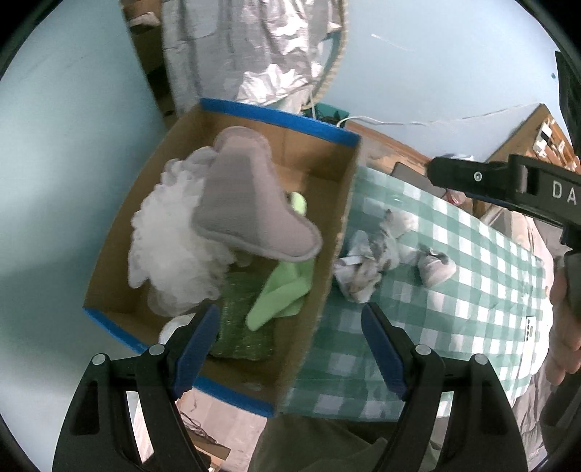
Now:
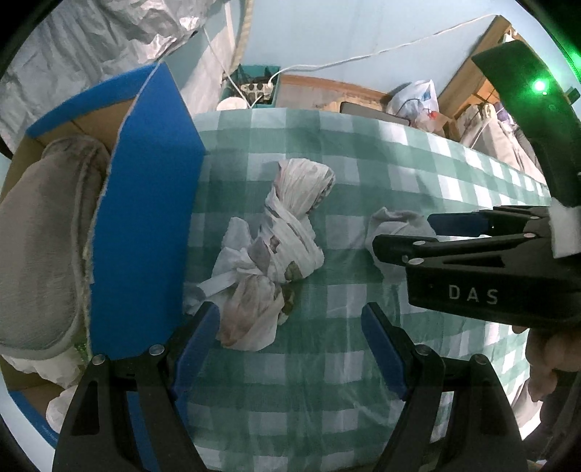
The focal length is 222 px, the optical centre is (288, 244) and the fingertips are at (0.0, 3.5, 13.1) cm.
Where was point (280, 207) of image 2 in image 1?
[389, 231]
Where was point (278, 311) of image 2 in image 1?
[373, 285]
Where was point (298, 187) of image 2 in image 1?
[398, 225]
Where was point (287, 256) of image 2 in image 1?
[388, 255]
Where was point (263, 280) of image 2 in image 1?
[374, 264]
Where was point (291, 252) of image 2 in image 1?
[390, 254]
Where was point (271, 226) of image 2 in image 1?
[383, 239]
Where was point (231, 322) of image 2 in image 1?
[356, 282]
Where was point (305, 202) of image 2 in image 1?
[399, 232]
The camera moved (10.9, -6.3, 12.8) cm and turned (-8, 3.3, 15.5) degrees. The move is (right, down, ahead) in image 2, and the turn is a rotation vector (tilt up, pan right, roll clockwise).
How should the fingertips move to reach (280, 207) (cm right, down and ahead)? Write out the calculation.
Match in image 1: (389, 231)
Lens distortion: too large to triangulate
Estimated depth ~ 14.5 cm
Right of the camera = (x - centre x) * depth / focal length = (280 - 288) * 14.5 / 222 = -0.5 cm
Down from the camera = (y - centre y) * depth / focal length = (207 - 244) * 14.5 / 222 = -2.4 cm
From the fingertips = (right, down, depth) - fingertips = (-0.5, -2.4, 14.5) - (0.0, 3.5, 13.1) = (-0.5, -5.9, 1.4) cm
Between the fingers? no
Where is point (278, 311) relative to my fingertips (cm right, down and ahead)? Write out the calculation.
Match in image 1: (373, 285)
Lens distortion: too large to triangulate
Estimated depth ~ 15.2 cm
Right of the camera ~ -0.7 cm
Down from the camera ~ 4.8 cm
From the fingertips = (right, down, depth) - fingertips = (-0.7, 4.8, 15.2) - (0.0, 3.5, 13.1) = (-0.7, 1.3, 2.1) cm
Between the fingers? no
